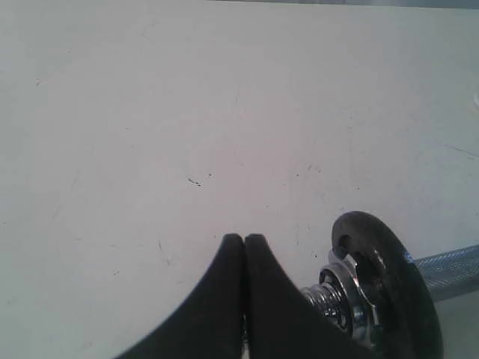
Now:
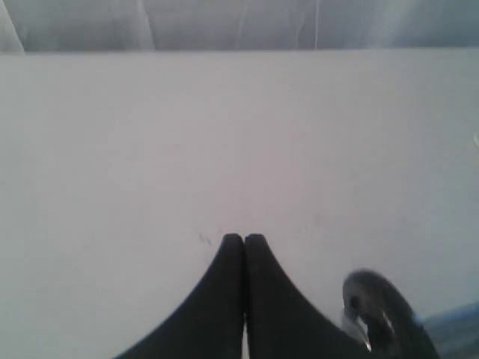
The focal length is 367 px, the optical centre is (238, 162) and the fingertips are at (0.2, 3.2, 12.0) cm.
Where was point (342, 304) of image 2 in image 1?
[330, 245]
